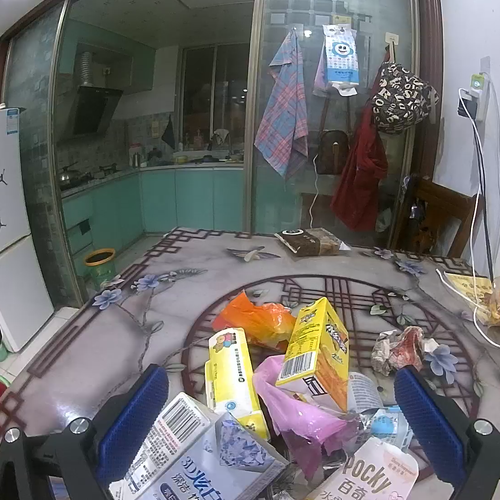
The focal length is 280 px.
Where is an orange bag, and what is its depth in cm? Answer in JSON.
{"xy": [267, 323], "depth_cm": 33.2}
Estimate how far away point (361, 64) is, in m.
0.80
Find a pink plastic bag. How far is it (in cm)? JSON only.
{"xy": [307, 428], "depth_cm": 17.5}
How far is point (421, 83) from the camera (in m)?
0.71
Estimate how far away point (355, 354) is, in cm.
37.1
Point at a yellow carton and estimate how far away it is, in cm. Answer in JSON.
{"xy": [315, 372], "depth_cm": 20.2}
